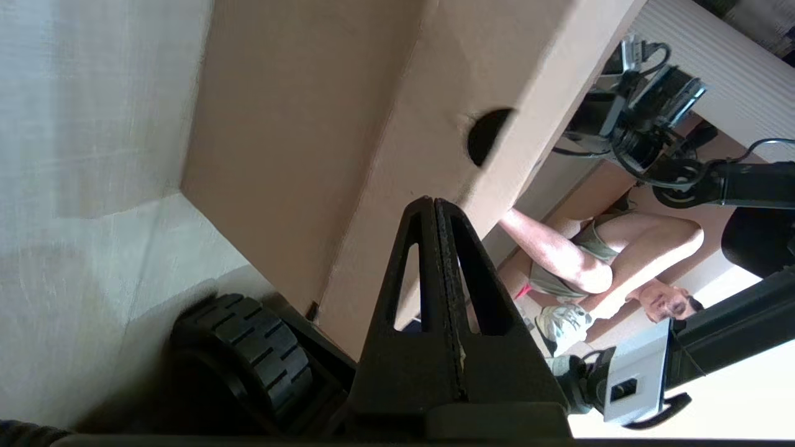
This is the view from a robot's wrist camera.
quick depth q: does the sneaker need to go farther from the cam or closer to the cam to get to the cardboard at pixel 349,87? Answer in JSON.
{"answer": "closer"}

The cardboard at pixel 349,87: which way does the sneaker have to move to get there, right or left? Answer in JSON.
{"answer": "left"}

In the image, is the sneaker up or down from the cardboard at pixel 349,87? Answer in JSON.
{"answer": "down"}

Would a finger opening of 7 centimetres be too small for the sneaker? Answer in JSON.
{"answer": true}

